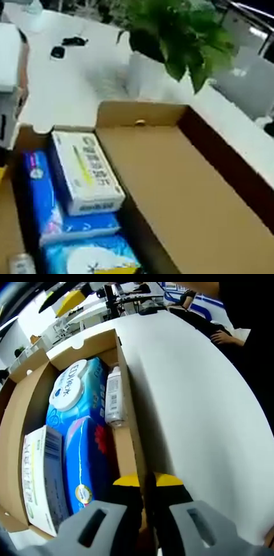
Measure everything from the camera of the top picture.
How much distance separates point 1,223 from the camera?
0.291 m

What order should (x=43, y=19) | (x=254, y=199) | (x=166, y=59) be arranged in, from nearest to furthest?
(x=254, y=199) < (x=166, y=59) < (x=43, y=19)

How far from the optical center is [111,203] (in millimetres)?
285

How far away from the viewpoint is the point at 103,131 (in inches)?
14.80

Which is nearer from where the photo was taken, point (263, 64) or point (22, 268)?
point (22, 268)

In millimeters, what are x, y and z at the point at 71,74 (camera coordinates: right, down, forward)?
(-202, -183, 779)

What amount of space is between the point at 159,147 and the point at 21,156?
7.68 inches

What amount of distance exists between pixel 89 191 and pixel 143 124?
0.562 feet

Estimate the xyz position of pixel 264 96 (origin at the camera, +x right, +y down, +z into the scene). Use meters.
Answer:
(0.842, -0.285, 1.649)

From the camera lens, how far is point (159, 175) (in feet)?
1.073

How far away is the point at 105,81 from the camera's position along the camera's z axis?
2.726ft

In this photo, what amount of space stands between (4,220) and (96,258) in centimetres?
14.3

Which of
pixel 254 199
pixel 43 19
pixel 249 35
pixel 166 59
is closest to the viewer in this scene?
pixel 254 199

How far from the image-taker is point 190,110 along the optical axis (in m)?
0.432

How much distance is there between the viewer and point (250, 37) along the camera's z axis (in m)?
4.781

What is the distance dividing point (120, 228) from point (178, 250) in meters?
0.080

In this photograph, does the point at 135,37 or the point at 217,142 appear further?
the point at 135,37

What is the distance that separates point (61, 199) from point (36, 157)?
7.6 cm

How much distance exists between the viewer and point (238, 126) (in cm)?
93.7

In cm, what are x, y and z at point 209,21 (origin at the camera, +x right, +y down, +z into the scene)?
(17.7, -31.2, 65.3)

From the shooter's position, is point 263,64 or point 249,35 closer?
point 263,64

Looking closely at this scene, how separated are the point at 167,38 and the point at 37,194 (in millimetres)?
522

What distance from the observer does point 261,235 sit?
0.904 feet
